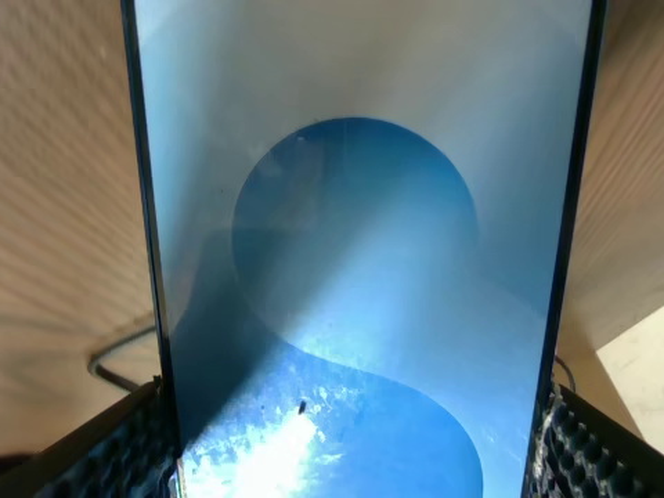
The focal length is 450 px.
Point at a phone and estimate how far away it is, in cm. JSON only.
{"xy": [361, 129], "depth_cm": 7.2}
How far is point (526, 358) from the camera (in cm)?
8.5
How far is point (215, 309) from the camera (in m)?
0.08
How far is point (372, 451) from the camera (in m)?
0.09
